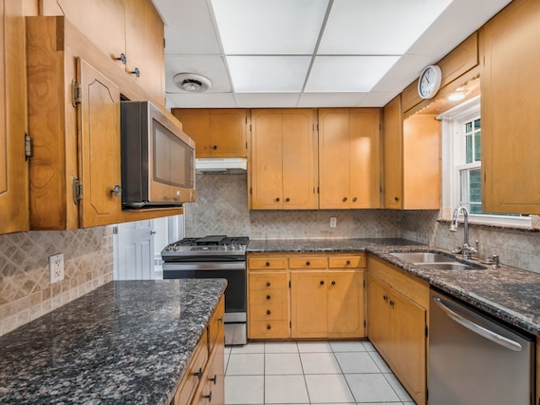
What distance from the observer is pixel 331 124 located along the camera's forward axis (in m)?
3.00

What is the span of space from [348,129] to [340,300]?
5.69 ft

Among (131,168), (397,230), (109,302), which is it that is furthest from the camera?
(397,230)

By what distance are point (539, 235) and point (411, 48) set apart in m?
1.36

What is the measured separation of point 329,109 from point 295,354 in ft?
7.87

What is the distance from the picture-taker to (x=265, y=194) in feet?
9.78

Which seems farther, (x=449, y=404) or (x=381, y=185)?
(x=381, y=185)

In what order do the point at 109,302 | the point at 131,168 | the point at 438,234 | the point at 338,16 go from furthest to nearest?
the point at 438,234
the point at 338,16
the point at 109,302
the point at 131,168

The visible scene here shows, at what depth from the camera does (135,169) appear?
3.42 feet

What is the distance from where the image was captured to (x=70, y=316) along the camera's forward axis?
1133mm

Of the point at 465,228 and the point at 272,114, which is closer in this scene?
the point at 465,228

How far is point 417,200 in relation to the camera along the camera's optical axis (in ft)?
8.49

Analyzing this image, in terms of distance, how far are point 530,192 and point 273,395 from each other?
6.33 feet

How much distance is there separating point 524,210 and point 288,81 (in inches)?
70.5

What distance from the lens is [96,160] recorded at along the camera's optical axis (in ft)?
2.88

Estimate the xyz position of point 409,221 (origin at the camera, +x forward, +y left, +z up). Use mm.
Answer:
(3100, -1520, -206)

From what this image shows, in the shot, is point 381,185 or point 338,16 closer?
point 338,16

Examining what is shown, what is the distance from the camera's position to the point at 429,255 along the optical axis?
95.0 inches

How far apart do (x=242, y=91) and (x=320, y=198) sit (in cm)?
131

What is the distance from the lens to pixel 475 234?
208 centimetres

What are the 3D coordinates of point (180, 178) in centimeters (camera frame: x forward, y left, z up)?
(145, 45, 12)

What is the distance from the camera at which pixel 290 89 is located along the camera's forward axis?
2.52m

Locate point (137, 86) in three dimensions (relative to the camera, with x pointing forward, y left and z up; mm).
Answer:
(1172, 548, 478)
